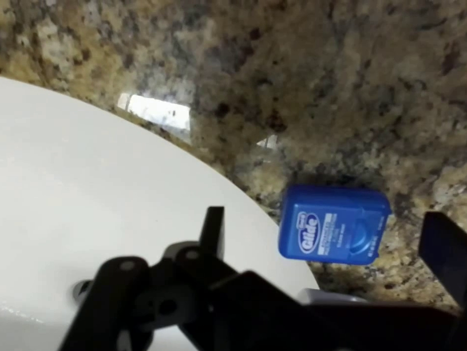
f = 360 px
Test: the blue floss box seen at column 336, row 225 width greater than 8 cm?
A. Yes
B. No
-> B. No
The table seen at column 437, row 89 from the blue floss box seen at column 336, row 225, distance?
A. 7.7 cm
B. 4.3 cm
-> A. 7.7 cm
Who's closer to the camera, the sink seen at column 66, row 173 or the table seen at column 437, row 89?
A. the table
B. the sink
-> A. the table
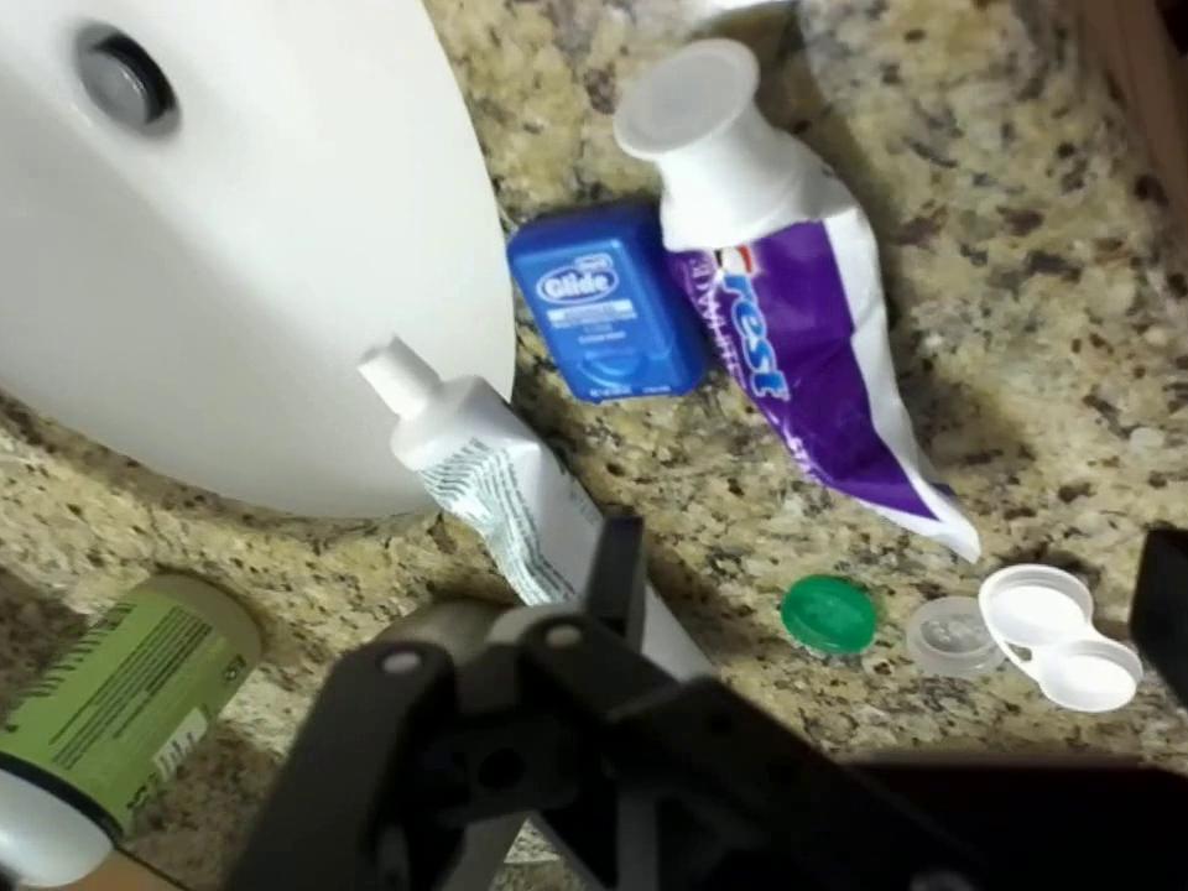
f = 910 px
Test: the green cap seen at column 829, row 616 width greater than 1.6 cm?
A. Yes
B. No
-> A. Yes
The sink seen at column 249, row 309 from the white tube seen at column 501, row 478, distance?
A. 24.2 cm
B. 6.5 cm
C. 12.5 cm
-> C. 12.5 cm
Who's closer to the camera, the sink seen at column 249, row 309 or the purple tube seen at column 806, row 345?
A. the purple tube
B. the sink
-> A. the purple tube
